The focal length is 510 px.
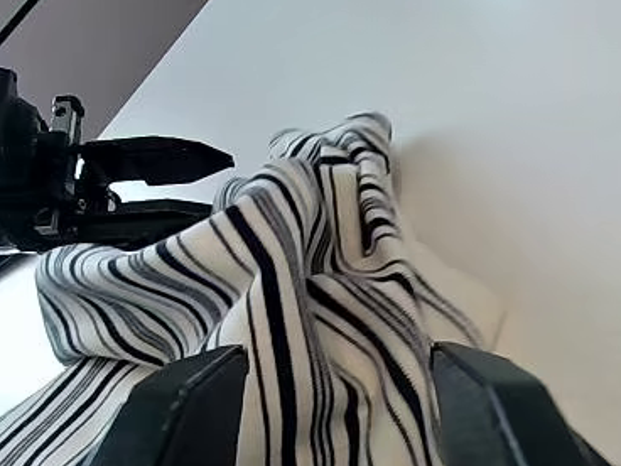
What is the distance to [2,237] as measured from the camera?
27.9 cm

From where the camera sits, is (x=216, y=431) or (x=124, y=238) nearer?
(x=216, y=431)

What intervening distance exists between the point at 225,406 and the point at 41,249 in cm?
23.0

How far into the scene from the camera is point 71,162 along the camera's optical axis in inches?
10.84

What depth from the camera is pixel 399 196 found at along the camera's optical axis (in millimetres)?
224

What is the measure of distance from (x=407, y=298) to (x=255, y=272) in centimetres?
5.4

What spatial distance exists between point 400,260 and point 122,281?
12.4 centimetres

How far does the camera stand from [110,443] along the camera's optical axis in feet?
0.209

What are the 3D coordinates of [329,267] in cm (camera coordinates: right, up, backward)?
(0.8, -1.4, -20.4)

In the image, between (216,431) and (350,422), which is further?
(350,422)

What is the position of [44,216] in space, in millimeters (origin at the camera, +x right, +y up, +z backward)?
(-129, 6, -264)

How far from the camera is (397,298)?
0.176 m

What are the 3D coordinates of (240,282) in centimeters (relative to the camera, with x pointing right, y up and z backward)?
(-2.5, -1.8, -18.8)

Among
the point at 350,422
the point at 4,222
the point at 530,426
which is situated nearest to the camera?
the point at 530,426

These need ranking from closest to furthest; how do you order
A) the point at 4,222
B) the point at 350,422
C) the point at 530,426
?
the point at 530,426 → the point at 350,422 → the point at 4,222

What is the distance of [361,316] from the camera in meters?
0.178

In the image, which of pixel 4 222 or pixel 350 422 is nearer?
pixel 350 422

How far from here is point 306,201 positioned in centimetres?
20.2

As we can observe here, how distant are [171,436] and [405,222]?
0.156m

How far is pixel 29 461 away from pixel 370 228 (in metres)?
0.205

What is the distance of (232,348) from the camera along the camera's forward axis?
3.77 inches

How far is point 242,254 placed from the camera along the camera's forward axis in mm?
187

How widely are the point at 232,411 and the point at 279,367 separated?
0.076m
